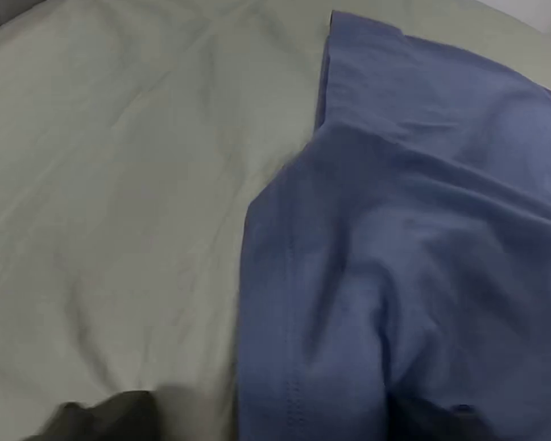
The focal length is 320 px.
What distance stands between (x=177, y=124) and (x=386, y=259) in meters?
0.136

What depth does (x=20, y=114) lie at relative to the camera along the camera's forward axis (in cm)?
19.3

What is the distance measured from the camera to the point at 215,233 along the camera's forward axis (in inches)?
5.31

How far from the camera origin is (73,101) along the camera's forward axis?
7.81 inches

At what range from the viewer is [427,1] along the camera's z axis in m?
0.485

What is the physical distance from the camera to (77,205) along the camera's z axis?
0.461ft

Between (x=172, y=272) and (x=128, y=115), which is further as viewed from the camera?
(x=128, y=115)

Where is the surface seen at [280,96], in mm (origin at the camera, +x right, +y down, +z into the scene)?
(4, -81, 202)

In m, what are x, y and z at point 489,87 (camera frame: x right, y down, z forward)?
(0.204, -0.133, 0.252)

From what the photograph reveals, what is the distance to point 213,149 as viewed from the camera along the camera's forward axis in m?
0.167

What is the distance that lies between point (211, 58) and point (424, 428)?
0.872 ft

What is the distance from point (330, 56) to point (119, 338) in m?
0.240

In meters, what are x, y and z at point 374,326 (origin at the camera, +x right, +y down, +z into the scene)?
(0.043, 0.045, 0.130)

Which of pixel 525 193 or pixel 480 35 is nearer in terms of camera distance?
pixel 525 193

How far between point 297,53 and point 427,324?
22.3 cm

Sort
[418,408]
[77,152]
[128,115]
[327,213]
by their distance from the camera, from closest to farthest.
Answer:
1. [418,408]
2. [327,213]
3. [77,152]
4. [128,115]

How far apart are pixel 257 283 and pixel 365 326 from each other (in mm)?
51

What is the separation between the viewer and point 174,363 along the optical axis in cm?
10.1

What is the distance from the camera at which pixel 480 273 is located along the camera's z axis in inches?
5.80

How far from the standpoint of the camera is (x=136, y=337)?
0.105m

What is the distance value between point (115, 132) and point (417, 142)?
0.177 m

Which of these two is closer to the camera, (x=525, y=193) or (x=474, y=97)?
(x=525, y=193)

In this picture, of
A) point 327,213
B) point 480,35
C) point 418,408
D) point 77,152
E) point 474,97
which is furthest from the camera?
point 480,35
